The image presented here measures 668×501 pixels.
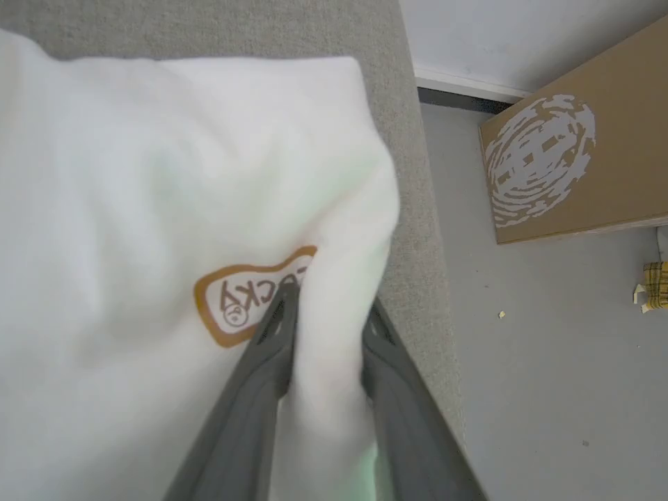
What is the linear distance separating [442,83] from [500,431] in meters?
0.60

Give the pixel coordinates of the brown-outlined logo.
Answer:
(252, 296)

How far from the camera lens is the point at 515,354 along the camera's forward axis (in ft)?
2.03

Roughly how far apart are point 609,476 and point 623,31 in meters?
0.80

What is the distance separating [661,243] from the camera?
0.81 metres

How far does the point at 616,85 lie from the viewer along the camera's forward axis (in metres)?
0.45

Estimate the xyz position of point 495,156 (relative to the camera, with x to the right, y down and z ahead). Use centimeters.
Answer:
(29.9, -17.4, 63.7)

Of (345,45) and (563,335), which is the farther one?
(563,335)

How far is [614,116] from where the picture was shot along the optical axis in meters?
0.46

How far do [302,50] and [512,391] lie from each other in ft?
2.14

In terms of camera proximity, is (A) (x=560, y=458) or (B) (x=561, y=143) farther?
(A) (x=560, y=458)

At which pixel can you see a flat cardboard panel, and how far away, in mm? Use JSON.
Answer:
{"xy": [648, 138], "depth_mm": 422}

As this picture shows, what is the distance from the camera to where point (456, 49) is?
49.9 centimetres

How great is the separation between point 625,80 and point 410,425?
0.59 metres

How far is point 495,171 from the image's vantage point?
2.091 ft

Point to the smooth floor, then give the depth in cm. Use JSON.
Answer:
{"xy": [544, 383], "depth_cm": 63.3}

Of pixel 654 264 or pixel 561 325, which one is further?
pixel 654 264

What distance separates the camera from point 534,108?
1.858 feet

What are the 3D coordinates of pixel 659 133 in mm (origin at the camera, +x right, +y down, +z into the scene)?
(399, -144, 412)

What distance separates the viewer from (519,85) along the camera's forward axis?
607mm
